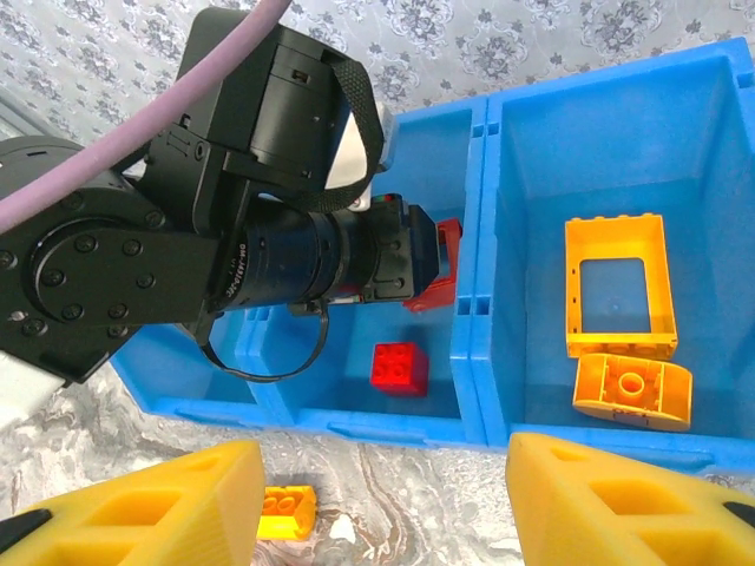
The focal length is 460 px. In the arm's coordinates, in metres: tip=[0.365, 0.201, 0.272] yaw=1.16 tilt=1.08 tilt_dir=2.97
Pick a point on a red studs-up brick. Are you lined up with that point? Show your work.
Red studs-up brick: at (399, 364)
Where the gripper would land, going straight down: (550, 542)
Offset right in the picture ≈ -0.078 m
Offset up in the picture ≈ 0.116 m
Picture right, in the arm's axes = (cos(yaw), sin(yaw)) = (cos(1.16), sin(1.16)) = (0.399, 0.917)
Picture up, in the arm's axes = (-sin(yaw), cos(yaw)) = (-0.917, 0.399)
Move = offset right × picture right + offset up × picture up = -0.078 × (0.399, 0.917) + 0.116 × (-0.917, 0.399) = (-0.137, -0.025) m
Goal = tip + move = (0.365, 0.201) + (-0.137, -0.025) = (0.228, 0.176) m
Distance to move = √((-0.137)² + (-0.025)²) = 0.139 m
Lined up (within 0.02 m)? 0.139 ≥ 0.02, so no
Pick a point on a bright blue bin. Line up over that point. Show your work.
Bright blue bin: at (645, 136)
Where the gripper would land, going straight down: (550, 542)
Offset right in the picture ≈ 0.126 m
Offset up in the picture ≈ 0.241 m
Picture right, in the arm's axes = (cos(yaw), sin(yaw)) = (cos(1.16), sin(1.16)) = (0.399, 0.917)
Picture up, in the arm's axes = (-sin(yaw), cos(yaw)) = (-0.917, 0.399)
Move = offset right × picture right + offset up × picture up = 0.126 × (0.399, 0.917) + 0.241 × (-0.917, 0.399) = (-0.171, 0.212) m
Goal = tip + move = (0.365, 0.201) + (-0.171, 0.212) = (0.194, 0.413) m
Distance to move = √((-0.171)² + 0.212²) = 0.272 m
Lined up to begin with (within 0.02 m)? 0.272 ≥ 0.02, so no
